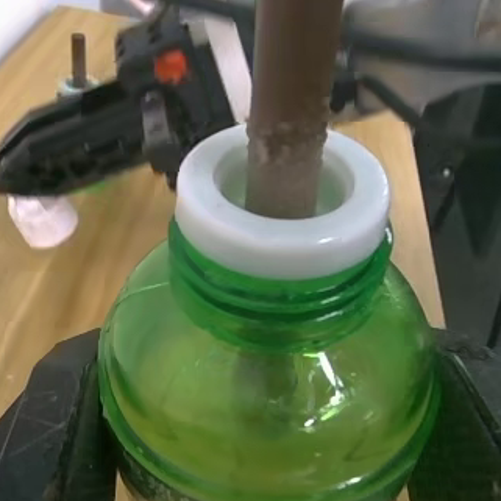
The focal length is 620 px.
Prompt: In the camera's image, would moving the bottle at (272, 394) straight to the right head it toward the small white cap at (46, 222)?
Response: no

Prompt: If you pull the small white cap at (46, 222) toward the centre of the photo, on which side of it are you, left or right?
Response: right

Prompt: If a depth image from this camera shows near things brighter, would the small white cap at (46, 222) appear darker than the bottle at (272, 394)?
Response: yes

